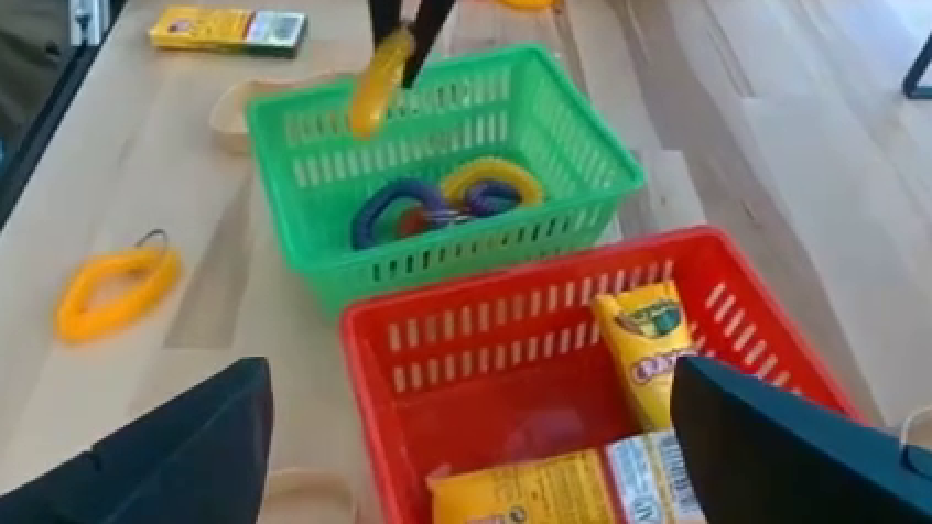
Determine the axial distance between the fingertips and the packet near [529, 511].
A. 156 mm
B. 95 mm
B

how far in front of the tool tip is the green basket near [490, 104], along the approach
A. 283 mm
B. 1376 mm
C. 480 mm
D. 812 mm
A

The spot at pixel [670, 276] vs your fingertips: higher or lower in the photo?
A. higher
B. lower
A

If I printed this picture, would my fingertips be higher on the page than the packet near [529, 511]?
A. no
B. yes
B

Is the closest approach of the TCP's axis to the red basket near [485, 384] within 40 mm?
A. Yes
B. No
B

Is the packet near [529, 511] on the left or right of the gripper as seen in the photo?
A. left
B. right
B

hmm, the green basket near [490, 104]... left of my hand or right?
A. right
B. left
A

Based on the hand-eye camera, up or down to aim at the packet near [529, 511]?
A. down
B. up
A

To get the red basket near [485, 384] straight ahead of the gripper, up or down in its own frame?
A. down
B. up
A

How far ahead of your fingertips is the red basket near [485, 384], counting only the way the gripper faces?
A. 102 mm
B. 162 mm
B

